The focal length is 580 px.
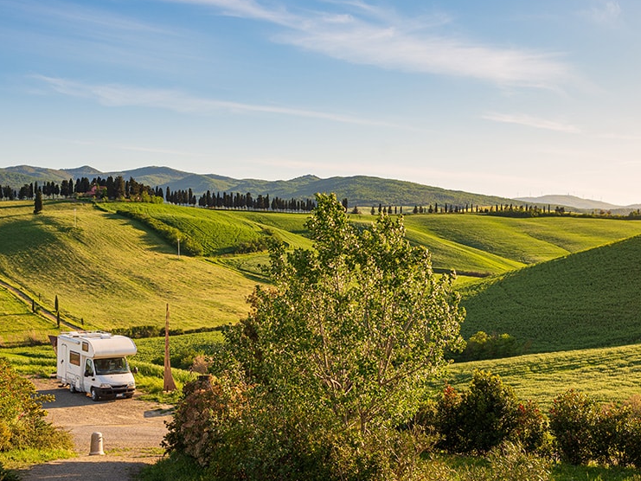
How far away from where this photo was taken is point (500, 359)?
132ft

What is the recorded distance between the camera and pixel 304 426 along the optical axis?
14.2m

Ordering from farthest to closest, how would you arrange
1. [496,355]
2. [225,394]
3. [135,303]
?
[135,303], [496,355], [225,394]

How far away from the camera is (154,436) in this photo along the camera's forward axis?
83.9 feet

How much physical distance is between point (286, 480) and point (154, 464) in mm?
6739

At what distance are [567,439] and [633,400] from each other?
183 inches

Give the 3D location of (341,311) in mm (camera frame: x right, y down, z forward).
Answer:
(499, 1721, 13982)

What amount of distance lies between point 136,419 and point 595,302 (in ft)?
148

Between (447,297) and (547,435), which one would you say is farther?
(547,435)

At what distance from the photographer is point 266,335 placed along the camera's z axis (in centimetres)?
1475

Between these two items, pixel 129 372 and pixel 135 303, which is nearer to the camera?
pixel 129 372

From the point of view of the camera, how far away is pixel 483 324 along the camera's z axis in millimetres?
56591

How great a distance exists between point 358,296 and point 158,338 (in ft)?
168

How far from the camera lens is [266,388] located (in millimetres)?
15025

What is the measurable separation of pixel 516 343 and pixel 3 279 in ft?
218

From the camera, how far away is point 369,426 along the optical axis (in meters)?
14.4

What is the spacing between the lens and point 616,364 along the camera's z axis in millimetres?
31491

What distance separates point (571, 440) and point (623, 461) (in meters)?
1.43

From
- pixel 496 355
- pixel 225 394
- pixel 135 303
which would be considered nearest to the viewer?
pixel 225 394

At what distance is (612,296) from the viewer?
57035 mm

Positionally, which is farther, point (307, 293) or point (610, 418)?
point (610, 418)

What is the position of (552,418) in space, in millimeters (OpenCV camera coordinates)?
(7192, 5518, 18104)

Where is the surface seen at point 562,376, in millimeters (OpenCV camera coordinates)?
(12747, 7175, 30689)
